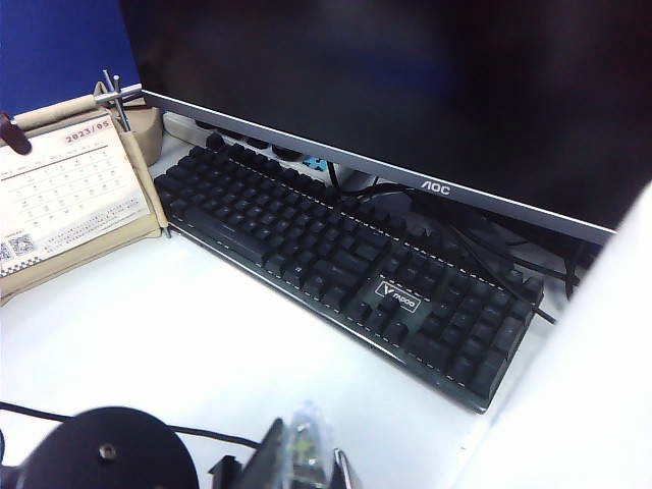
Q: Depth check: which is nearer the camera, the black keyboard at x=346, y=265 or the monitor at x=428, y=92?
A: the monitor
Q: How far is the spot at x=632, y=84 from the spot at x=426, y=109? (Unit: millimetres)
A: 135 millimeters
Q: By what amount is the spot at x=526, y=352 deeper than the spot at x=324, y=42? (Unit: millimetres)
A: 89 millimeters
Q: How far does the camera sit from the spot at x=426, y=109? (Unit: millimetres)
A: 362 millimeters
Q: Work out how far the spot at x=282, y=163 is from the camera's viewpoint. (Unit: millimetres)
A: 584 millimeters
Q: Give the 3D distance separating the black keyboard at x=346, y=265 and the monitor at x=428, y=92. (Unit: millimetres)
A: 183 millimeters
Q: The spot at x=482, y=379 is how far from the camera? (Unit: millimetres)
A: 379 millimeters
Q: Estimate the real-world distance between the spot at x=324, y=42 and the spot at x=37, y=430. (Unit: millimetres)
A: 392 millimeters
